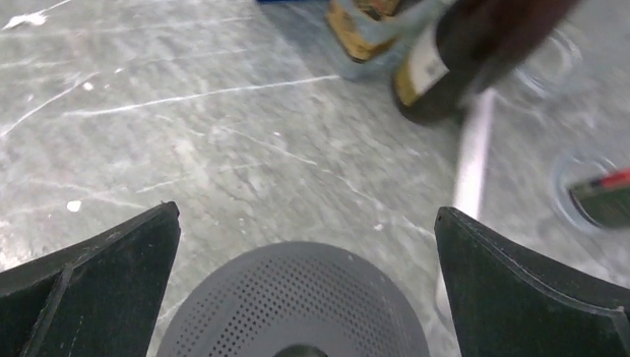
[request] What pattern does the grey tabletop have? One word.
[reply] Marbled
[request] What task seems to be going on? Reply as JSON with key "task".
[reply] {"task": "unclear; the open gripper is over a tabletop with several objects"}
[request] Report the depth value at the surface at (17,83).
[reply] I'd estimate 37.7 cm.
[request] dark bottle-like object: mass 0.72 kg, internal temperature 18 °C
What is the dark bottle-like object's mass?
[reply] 0.72 kg
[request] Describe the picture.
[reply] Two black gripper fingers and a grey perforated round object are seen over a shiny grey veined surface, with a dark bottle-like object and other blurry items towards the right.
